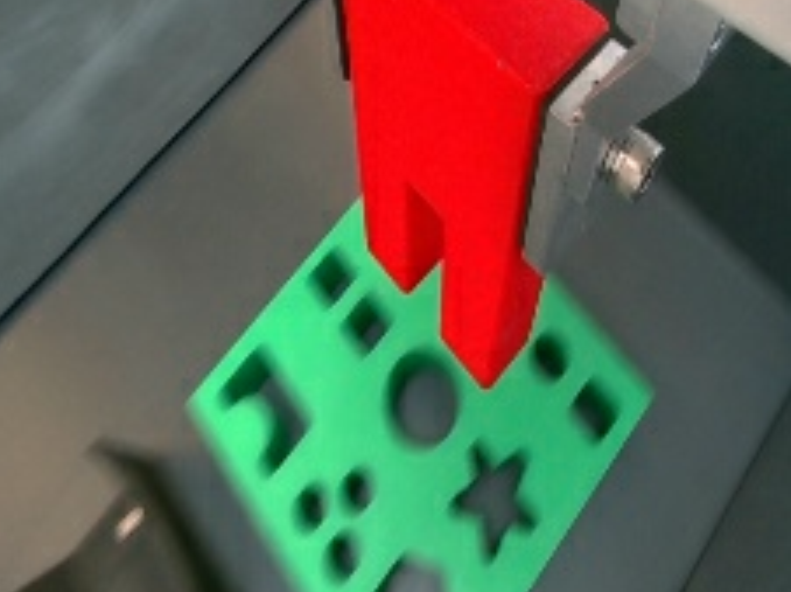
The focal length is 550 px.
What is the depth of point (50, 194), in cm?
46.8
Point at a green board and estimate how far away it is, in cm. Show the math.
Location: (407, 506)
Edge pixels: (239, 344), (554, 547)
Span in pixels = √((554 - 239)² + (547 - 344)²) = 375 px
Real span ≈ 24.0 cm
Depth = focal length × real span / span in pixels = 550 × 24.0 / 375 = 35.2 cm
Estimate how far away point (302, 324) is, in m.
0.399
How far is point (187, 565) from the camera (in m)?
0.358
